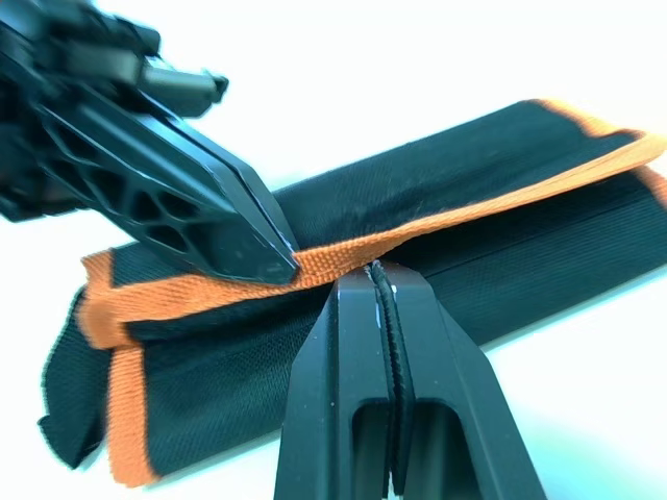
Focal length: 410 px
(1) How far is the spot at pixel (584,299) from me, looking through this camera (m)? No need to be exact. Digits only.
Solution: 0.10
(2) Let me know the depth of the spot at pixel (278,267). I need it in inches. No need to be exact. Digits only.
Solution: 4
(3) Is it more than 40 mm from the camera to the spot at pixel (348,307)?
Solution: Yes.
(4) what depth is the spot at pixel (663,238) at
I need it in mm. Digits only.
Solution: 108
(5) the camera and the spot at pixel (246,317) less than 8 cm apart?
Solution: No.
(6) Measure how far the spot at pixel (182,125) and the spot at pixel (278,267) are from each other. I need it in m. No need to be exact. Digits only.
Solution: 0.04
